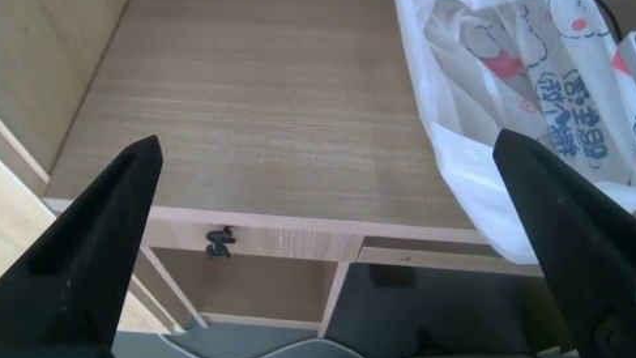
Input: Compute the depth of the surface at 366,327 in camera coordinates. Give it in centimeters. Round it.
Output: about 104 cm
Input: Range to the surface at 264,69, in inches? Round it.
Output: about 19 in
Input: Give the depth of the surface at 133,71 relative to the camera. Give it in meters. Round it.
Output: about 0.48 m
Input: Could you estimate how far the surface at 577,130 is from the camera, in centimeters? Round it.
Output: about 43 cm
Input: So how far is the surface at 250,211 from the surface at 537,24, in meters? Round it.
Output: about 0.38 m
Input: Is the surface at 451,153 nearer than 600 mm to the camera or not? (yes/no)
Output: yes
